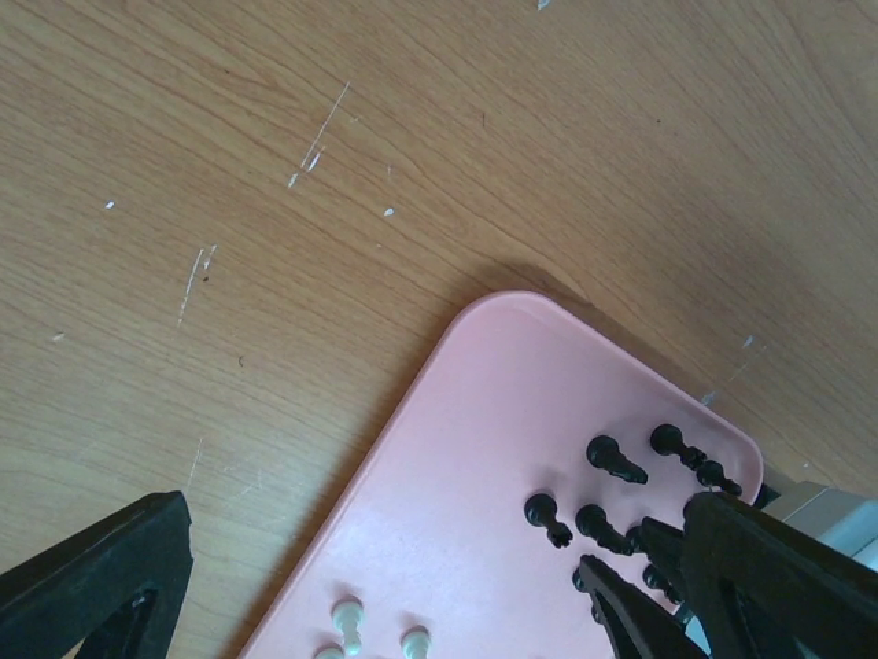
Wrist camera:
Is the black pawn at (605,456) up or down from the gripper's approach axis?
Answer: Down.
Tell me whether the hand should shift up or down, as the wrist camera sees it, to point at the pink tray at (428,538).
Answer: Down.
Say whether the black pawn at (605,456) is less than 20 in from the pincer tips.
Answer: Yes.
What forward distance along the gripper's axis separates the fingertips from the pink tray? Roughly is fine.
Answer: 5 in.
